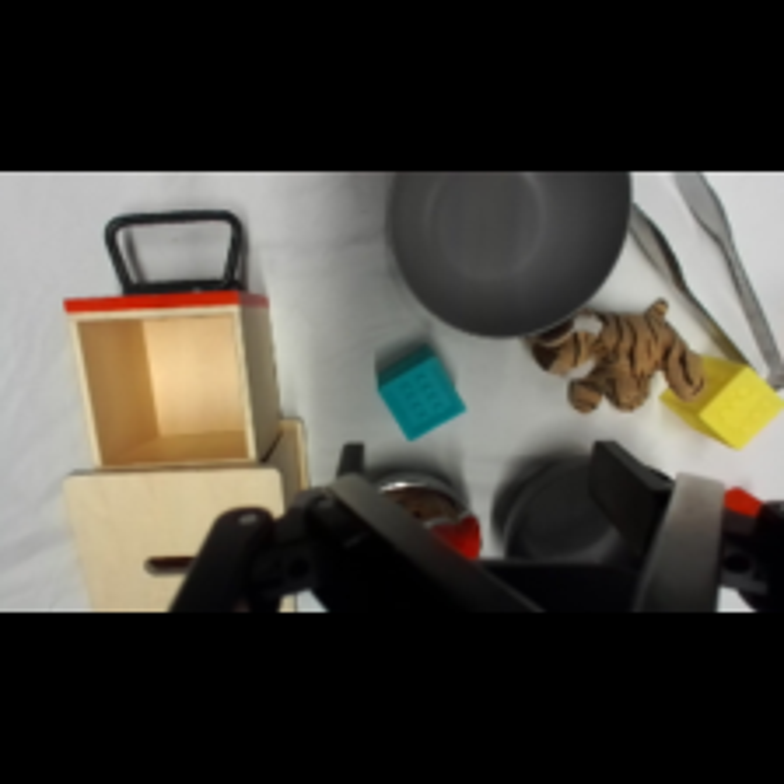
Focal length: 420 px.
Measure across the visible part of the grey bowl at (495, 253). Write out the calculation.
Real span ≈ 17.0 cm
Opposite edges: (397, 253), (617, 253)
Apparent span = 617 − 397 = 220 px
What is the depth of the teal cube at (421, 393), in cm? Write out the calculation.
Real span ≈ 5.3 cm
Opposite edges: (393, 409), (448, 378)
Apparent span = √((448 − 393)² + (409 − 378)²) = 63 px
Depth = focal length × real span / apparent span = 420 × 5.3 / 63 = 35.3 cm
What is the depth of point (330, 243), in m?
0.365
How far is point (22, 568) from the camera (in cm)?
43.2
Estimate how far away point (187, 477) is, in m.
0.305
